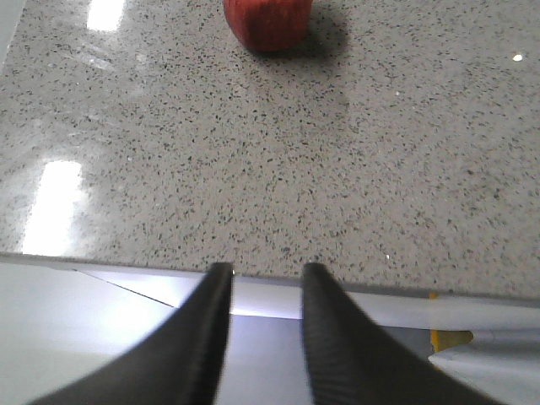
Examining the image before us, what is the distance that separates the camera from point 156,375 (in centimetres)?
6.7

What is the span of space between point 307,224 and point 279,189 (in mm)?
30

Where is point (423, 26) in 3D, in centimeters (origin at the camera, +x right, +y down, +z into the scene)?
(12.4, -12.9, 34.0)

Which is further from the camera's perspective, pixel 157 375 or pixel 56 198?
pixel 56 198

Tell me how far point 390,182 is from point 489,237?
7.3 centimetres

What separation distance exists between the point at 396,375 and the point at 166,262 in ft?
0.70

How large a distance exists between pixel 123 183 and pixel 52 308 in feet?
3.11

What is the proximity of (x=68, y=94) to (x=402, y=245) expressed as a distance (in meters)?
0.25

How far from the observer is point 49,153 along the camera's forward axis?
0.28 meters

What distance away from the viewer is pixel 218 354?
90 millimetres

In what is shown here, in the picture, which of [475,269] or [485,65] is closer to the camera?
[475,269]

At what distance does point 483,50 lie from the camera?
0.33 metres

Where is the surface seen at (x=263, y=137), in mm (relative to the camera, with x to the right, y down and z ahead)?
(-5, -35, 295)

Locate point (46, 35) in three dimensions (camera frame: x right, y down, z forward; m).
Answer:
(-0.168, -0.114, 0.317)

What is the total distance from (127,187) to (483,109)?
26.2 centimetres

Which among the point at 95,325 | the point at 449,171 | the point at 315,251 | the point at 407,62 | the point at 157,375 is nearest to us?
the point at 157,375

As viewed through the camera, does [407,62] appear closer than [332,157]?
No

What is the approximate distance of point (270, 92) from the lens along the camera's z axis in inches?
12.16

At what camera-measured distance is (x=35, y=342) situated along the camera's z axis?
1021mm

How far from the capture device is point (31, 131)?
288 millimetres

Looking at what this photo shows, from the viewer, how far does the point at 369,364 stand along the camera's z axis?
2.73 inches

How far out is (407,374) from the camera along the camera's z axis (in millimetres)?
67

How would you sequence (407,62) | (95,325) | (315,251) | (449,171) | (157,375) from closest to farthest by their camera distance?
(157,375)
(315,251)
(449,171)
(407,62)
(95,325)
